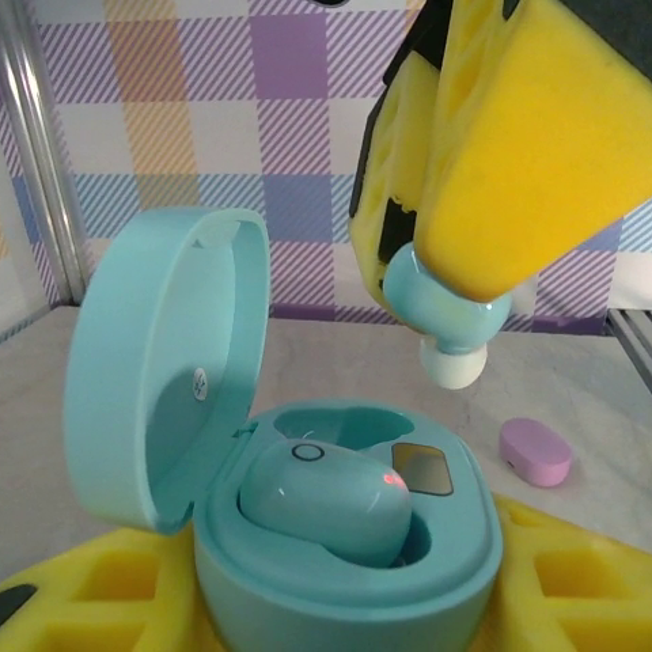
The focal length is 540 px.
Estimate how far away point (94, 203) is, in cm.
72.9
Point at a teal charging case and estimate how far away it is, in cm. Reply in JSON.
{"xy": [163, 438], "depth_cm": 7.2}
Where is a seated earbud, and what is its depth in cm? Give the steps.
Location: (307, 489)
Endpoints: (250, 466), (408, 528)
Apparent size = sqrt((408 - 250)^2 + (528 - 466)^2) = 170 px
Physical size ≈ 2.0 cm
Distance from the camera = focal length * physical size / apparent size = 540 * 2.0 / 170 = 6.4 cm
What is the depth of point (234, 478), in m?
0.070
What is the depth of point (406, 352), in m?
0.583
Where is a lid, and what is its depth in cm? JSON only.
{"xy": [184, 359], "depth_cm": 8.0}
